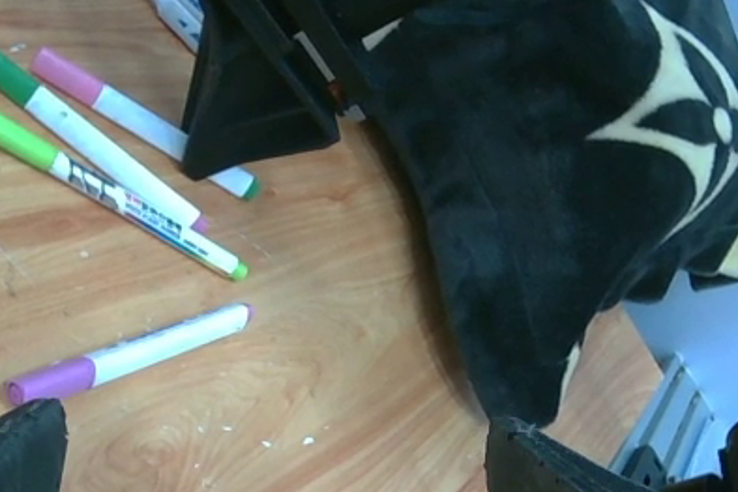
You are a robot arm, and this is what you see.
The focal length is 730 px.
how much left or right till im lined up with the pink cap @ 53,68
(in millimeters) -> 101 left
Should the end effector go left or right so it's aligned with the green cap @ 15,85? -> left
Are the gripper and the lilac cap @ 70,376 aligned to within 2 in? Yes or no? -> no
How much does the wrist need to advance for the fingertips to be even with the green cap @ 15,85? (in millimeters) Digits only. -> 189
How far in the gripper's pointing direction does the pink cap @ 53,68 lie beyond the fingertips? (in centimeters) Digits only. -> 21.0
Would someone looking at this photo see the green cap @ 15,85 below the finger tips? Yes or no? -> no
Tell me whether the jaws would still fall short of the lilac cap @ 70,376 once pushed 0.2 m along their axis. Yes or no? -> no
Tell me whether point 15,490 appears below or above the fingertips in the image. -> below
